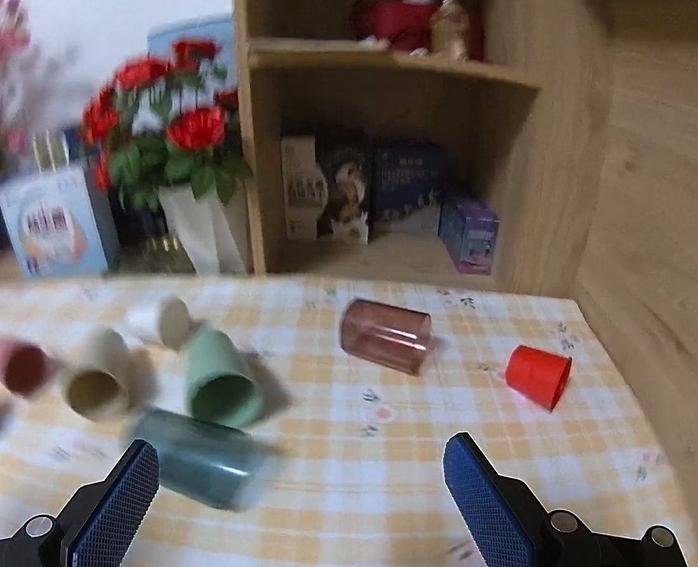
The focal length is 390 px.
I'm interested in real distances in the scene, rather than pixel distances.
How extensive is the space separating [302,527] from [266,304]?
34.9 cm

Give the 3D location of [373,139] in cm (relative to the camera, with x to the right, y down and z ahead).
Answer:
(5.9, -32.0, 82.8)

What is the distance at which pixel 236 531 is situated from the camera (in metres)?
0.258

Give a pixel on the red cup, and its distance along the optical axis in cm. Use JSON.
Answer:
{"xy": [537, 375], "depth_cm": 38.5}

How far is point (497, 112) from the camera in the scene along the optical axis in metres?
0.642

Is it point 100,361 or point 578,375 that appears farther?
point 578,375

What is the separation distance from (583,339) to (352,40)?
70.8 centimetres

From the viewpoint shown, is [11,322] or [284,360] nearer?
[284,360]

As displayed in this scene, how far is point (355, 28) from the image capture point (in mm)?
690

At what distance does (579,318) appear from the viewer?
0.568 m

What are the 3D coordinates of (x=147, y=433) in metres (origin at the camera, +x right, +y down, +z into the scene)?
(-0.161, 0.118, 0.268)

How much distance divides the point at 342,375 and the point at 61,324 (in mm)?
454

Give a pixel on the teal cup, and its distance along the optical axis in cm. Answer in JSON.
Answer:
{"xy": [197, 460], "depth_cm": 25.1}

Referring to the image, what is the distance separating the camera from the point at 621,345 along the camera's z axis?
1.530 ft

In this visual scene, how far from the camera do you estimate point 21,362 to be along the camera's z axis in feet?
1.163

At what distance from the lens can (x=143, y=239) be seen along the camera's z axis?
0.830 metres

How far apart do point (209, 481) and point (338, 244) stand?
0.614 metres

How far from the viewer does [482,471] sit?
89 mm

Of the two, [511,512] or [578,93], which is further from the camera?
[578,93]
